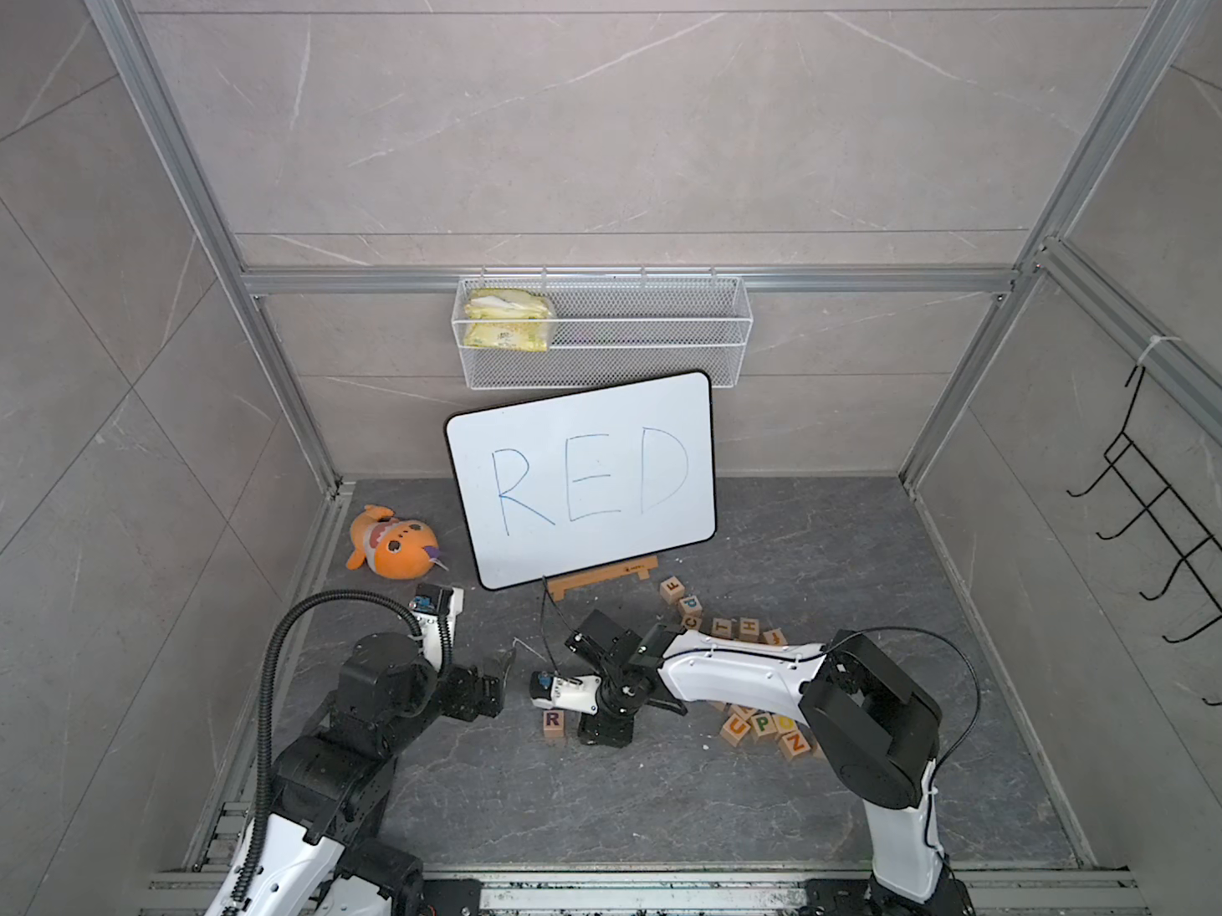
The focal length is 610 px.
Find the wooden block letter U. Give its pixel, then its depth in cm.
(735, 729), 87.5 cm
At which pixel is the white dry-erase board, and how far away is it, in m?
(561, 484), 0.953 m
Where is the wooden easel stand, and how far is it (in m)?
(643, 568), 1.040 m
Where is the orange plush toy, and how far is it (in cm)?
(399, 549), 101.2 cm
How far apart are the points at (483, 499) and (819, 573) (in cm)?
60.6
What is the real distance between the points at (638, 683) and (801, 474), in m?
0.760
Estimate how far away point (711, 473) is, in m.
1.017
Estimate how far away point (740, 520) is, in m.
1.168
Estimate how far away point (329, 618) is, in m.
1.032
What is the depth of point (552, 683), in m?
0.805
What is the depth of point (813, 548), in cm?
113.1
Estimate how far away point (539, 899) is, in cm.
77.0
